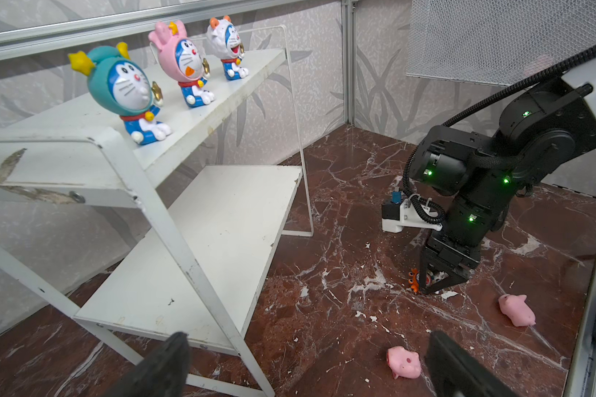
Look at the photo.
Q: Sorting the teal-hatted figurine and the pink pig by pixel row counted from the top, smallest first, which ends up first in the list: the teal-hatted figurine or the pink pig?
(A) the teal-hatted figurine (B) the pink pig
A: (A) the teal-hatted figurine
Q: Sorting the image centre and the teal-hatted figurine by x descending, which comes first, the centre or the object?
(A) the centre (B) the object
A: (A) the centre
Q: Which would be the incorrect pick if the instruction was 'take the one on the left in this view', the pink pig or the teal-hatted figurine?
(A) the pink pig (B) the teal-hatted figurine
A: (A) the pink pig
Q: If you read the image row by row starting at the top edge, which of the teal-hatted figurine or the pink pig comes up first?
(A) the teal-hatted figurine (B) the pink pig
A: (A) the teal-hatted figurine
